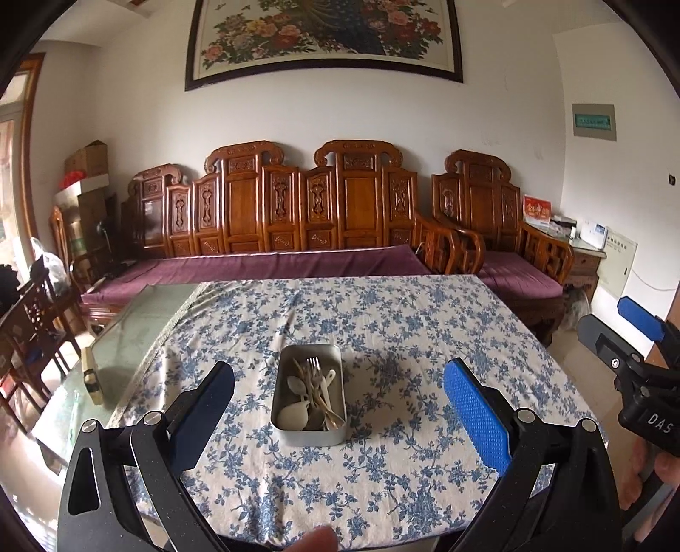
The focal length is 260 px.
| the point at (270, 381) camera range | 50.9 centimetres |
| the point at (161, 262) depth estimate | 143.8 centimetres |
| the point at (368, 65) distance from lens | 115.0 centimetres |
